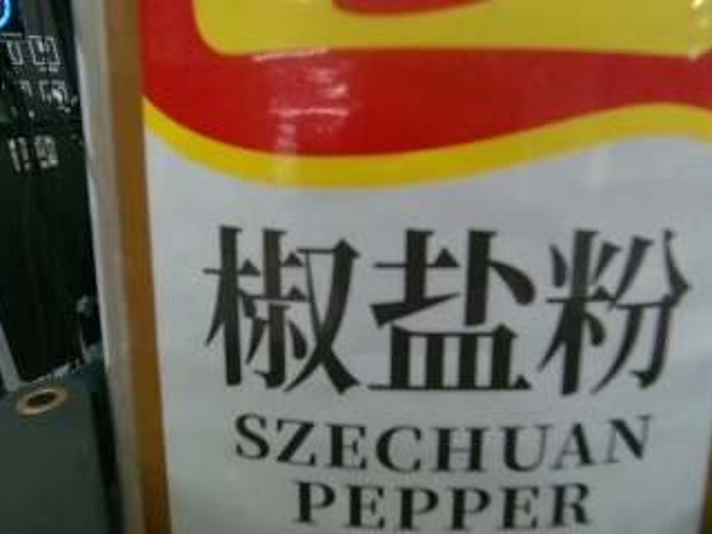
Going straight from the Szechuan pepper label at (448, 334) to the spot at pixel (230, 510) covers 3.5 centimeters.
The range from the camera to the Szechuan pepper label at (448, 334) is 5.3 centimeters.
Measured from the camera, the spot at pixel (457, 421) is 5.5 centimeters away.
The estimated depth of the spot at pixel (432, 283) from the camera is 5.2 centimeters.
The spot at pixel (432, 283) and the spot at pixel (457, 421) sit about 1.6 centimeters from each other.
